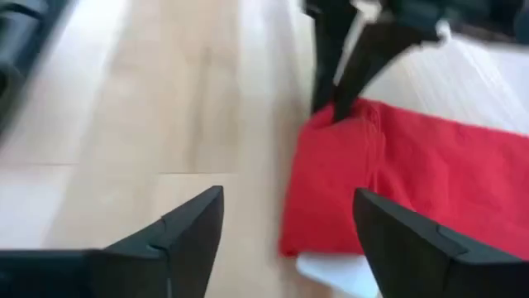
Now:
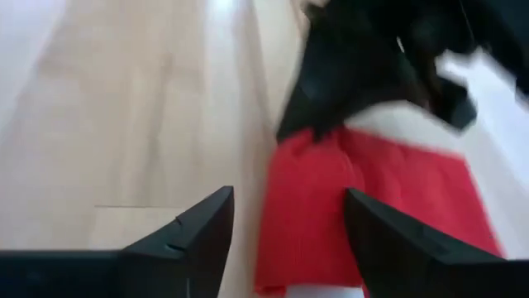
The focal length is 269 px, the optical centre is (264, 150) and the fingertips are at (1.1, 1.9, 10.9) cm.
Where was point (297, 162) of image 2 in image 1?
[321, 135]
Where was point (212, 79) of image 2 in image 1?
[246, 62]
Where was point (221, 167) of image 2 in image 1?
[257, 136]
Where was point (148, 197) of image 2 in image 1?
[197, 164]
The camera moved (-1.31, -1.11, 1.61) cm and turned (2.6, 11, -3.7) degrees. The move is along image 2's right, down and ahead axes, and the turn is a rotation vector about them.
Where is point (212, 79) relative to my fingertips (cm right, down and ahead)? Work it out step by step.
Match in image 1: (246, 62)
Lens distortion: small
Corrected for the turn = (246, 62) rotated by (-2.6, -11, 3.7) degrees = (199, 70)
Disparity in x = 199 - 212 = -13 px
Pixels from centre = 199 - 264 = -65 px
Depth = (focal length * move right - pixels from centre * move ahead) / disparity = (269 * (-1.31) - (-65) * 1.61) / (-13) = (-352.39 - (-104.65)) / (-13) = -247.74 / (-13) = 19.1 cm
Right of the camera = (x - centre x) * depth / focal length = (212 - 264) * 19.1 / 269 = -3.7 cm
Down from the camera = (y - centre y) * depth / focal length = (79 - 150) * 19.1 / 269 = -5.0 cm
From the fingertips = (right, down, depth) - fingertips = (-3.7, -5.0, 19.1) - (1.1, 1.9, 10.9) = (-4.8, -6.9, 8.2) cm
Between the fingers? no
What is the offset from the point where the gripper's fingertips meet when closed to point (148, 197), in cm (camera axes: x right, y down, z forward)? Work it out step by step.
Match in image 1: (197, 164)
Lens distortion: small
Corrected for the turn = (197, 164) rotated by (-2.6, -11, 3.7) degrees = (137, 171)
Disparity in y = 171 - 197 = -26 px
Pixels from centre = 171 - 150 = 21 px
Depth = (focal length * move down - pixels from centre * move ahead) / disparity = (269 * (-1.11) - 21 * 1.61) / (-26) = (-298.59 - 33.81) / (-26) = -332.4 / (-26) = 12.8 cm
Right of the camera = (x - centre x) * depth / focal length = (148 - 264) * 12.8 / 269 = -5.5 cm
Down from the camera = (y - centre y) * depth / focal length = (197 - 150) * 12.8 / 269 = 2.2 cm
From the fingertips = (right, down, depth) - fingertips = (-5.5, 2.2, 12.8) - (1.1, 1.9, 10.9) = (-6.6, 0.3, 1.9) cm
Between the fingers? no
